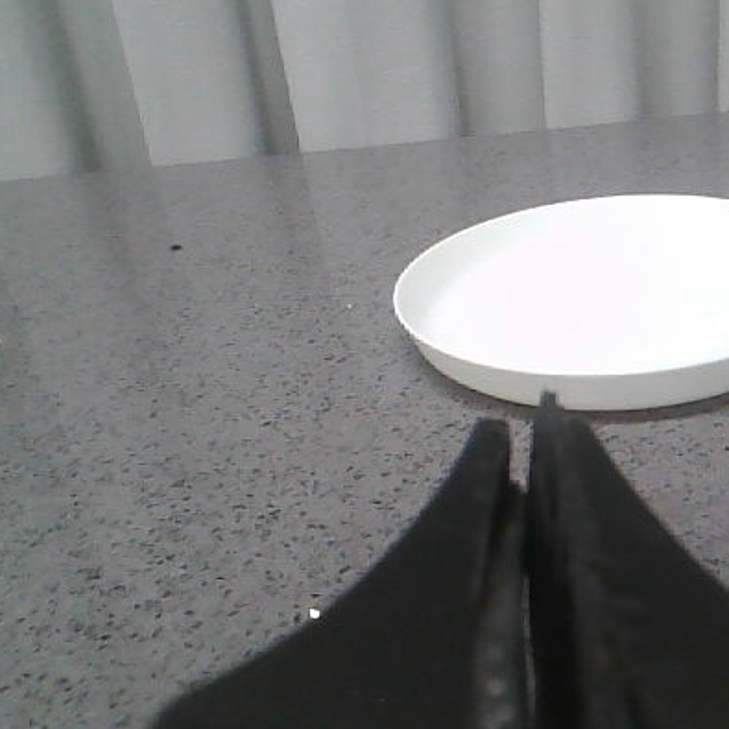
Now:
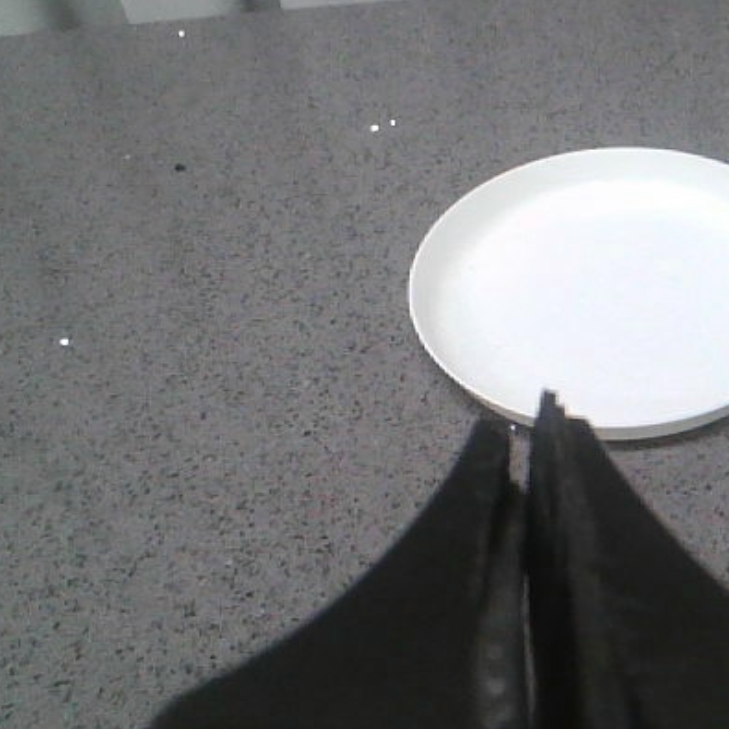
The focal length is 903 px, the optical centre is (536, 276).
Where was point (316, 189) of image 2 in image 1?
[311, 254]
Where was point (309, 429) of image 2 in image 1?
[269, 420]
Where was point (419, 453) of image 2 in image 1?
[392, 434]
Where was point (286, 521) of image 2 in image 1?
[228, 493]
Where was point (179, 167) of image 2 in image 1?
[176, 246]
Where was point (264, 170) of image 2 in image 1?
[261, 245]
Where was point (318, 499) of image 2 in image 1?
[268, 475]
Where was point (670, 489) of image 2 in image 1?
[683, 452]
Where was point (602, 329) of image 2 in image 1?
[604, 334]
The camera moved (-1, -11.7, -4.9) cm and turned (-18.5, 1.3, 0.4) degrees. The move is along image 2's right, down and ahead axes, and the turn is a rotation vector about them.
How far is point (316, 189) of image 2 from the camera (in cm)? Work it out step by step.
Match in image 1: (311, 254)
Lens distortion: small
Corrected for the turn = (311, 254) rotated by (18.5, -1.3, -0.4) degrees = (273, -50)
Parallax in y = -50 − 189 = -239 px
Pixels from centre = -50 − 276 = -326 px
Depth = (focal length × move down − pixels from centre × move ahead) / parallax = (903 × (-11.7) − (-326) × (-4.9)) / (-239) = (-10565.1 − 1597.4) / (-239) = -12162.5 / (-239) = 50.9 cm
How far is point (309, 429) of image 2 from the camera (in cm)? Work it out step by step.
Match in image 1: (269, 420)
Lens distortion: small
Corrected for the turn = (269, 420) rotated by (18.5, -1.3, -0.4) degrees = (246, 128)
Parallax in y = 128 − 429 = -301 px
Pixels from centre = 128 − 276 = -148 px
Depth = (focal length × move down − pixels from centre × move ahead) / parallax = (903 × (-11.7) − (-148) × (-4.9)) / (-301) = (-10565.1 − 725.2) / (-301) = -11290.3 / (-301) = 37.5 cm
